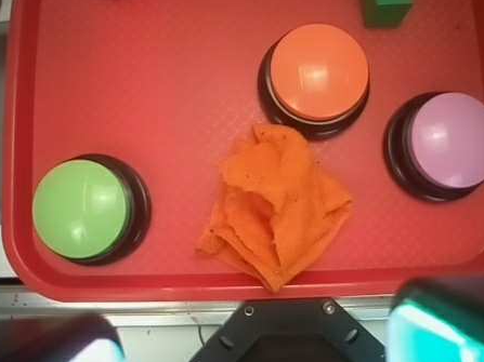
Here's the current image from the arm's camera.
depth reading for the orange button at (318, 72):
24.9 cm
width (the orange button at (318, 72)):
7.2 cm
